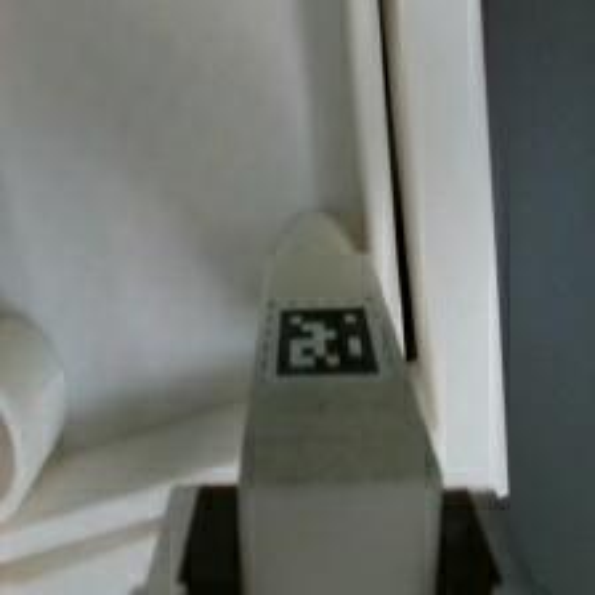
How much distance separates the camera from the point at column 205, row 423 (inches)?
Around 6.1 in.
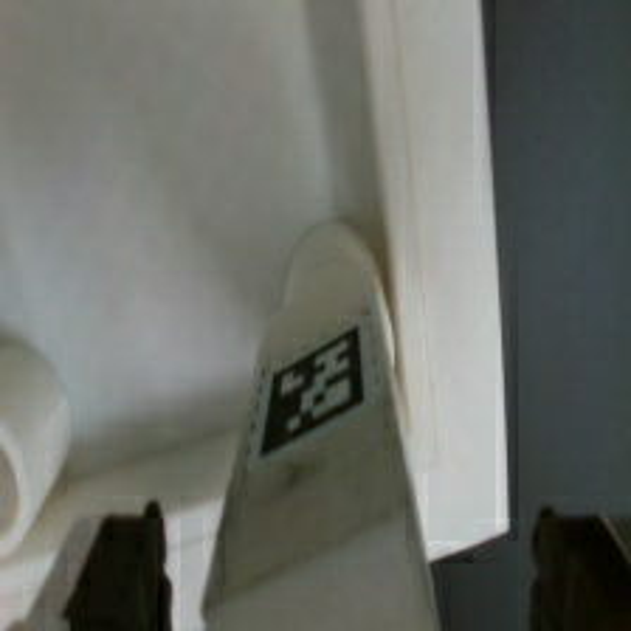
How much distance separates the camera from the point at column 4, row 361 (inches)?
Around 5.9 in.
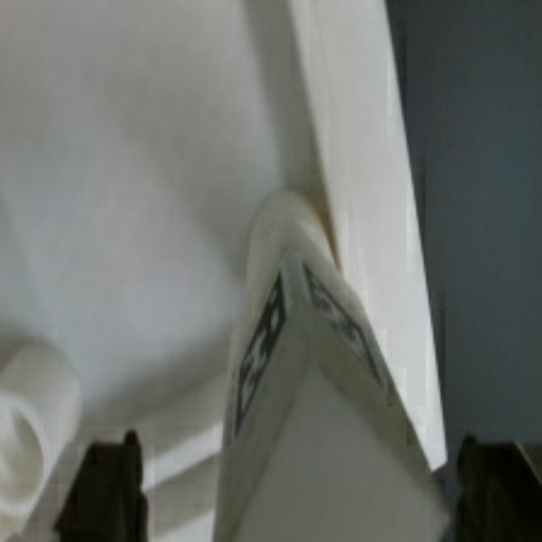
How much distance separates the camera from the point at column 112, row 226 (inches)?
Around 6.2 in.
